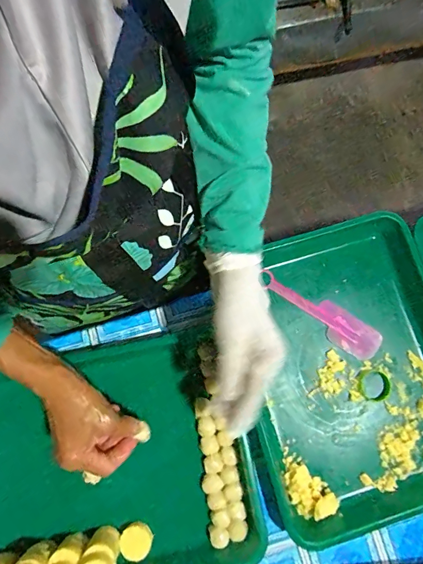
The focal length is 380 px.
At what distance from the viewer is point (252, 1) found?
0.255m

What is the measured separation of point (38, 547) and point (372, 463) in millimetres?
410

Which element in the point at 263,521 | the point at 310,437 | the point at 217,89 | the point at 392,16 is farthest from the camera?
the point at 392,16

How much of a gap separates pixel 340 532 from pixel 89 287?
39.5 centimetres

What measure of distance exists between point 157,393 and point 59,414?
0.491 feet

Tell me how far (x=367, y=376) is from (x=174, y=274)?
0.288 m

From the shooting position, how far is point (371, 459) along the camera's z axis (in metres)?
0.477

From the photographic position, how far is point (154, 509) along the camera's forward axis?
48.1 cm

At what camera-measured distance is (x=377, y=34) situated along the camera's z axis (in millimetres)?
1018

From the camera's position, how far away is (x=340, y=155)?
1.371 metres

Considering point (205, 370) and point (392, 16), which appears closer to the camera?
point (205, 370)

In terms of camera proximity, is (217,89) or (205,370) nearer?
(217,89)

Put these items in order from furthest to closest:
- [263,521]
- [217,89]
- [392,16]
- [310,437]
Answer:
[392,16]
[310,437]
[263,521]
[217,89]

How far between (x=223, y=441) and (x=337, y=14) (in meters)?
1.030

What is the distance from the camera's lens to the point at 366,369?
0.496 m

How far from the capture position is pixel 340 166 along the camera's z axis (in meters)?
1.367

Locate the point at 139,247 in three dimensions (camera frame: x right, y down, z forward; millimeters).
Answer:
(-67, -32, 350)

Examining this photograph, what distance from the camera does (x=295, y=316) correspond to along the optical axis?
0.507 m

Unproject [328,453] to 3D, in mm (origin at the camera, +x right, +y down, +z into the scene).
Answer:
(150, 219, 482)

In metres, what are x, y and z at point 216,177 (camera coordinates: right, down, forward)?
(0.005, -0.098, 0.346)

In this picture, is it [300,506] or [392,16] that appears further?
[392,16]

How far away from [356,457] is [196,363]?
9.32 inches

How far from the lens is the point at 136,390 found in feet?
1.646
